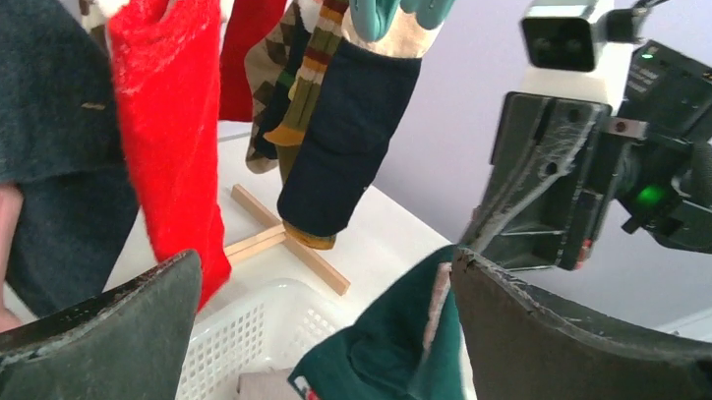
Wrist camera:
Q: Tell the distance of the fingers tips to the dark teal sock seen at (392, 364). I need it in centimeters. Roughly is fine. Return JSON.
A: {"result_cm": 12}
